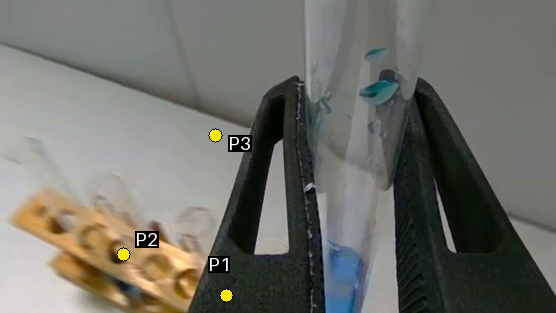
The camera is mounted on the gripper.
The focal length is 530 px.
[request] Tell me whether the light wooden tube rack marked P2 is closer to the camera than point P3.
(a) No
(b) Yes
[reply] b
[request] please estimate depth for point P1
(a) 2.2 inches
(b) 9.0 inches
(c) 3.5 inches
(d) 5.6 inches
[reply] c
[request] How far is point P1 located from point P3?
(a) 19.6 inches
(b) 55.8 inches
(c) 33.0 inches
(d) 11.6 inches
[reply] a
